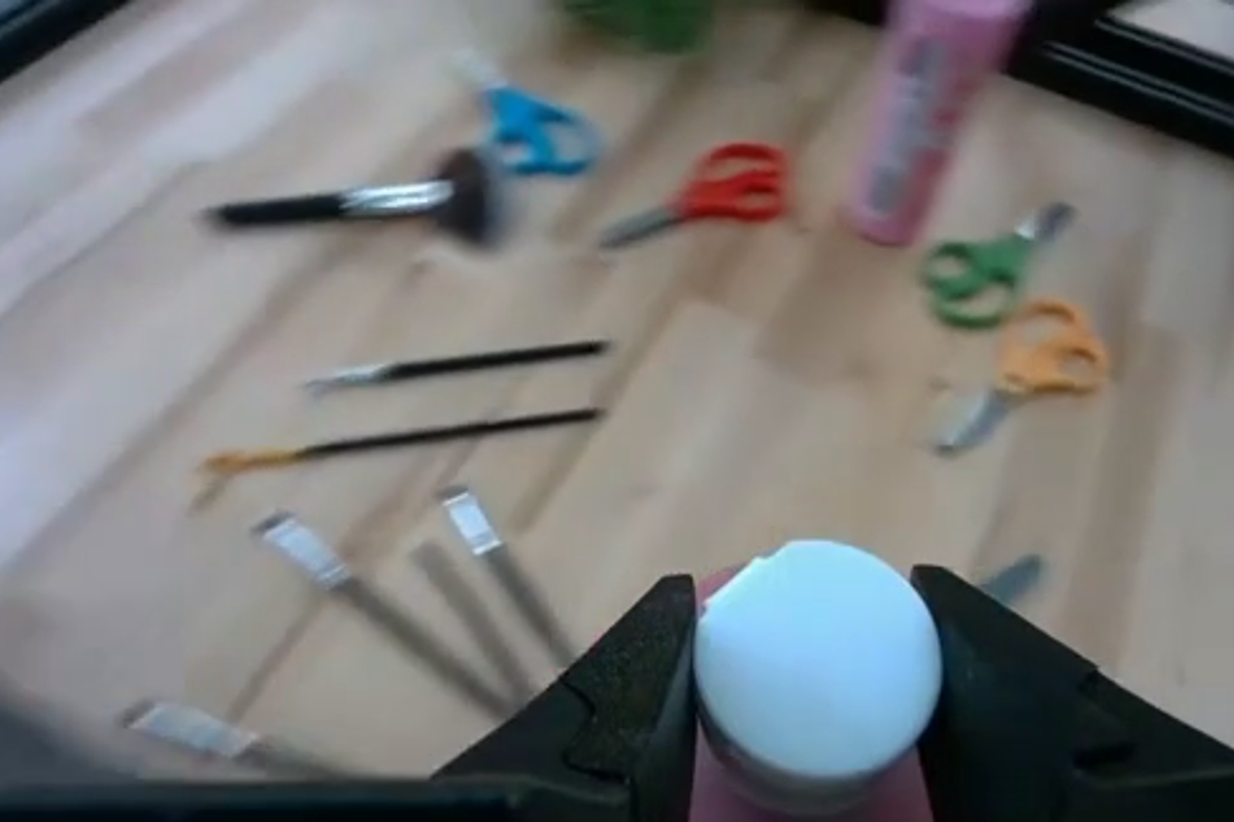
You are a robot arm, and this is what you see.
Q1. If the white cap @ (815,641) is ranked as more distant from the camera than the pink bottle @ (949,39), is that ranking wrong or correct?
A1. wrong

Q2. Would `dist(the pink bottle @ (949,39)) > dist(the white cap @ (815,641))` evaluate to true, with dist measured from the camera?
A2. yes

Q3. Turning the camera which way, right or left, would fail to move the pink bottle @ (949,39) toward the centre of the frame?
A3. left

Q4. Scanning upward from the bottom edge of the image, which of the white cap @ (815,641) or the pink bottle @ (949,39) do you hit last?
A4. the pink bottle

